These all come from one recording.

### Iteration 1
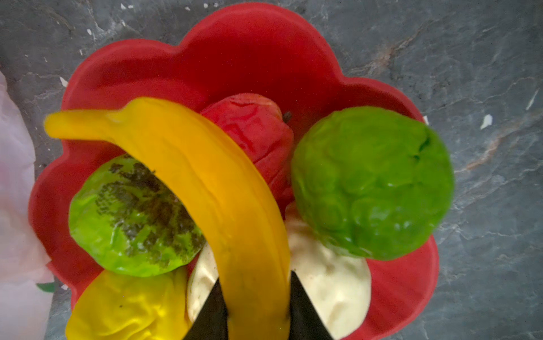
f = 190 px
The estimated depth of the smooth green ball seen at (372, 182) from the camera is 7.2 cm.

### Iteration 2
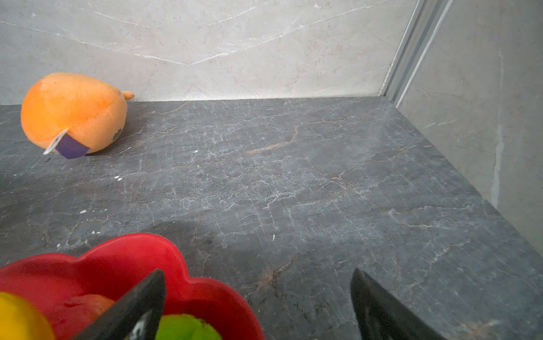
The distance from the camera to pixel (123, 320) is 6.5 cm.
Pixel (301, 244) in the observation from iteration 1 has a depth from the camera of 11.5 cm.
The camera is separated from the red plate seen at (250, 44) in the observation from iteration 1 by 10.3 cm.
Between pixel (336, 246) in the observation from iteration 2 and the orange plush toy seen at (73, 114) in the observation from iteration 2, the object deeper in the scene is the orange plush toy seen at (73, 114) in the observation from iteration 2.
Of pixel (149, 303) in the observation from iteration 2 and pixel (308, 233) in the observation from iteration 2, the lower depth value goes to pixel (149, 303) in the observation from iteration 2.
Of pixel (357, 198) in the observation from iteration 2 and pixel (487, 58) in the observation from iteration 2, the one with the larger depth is pixel (487, 58) in the observation from iteration 2.
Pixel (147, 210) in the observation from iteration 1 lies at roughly 9.8 cm from the camera.
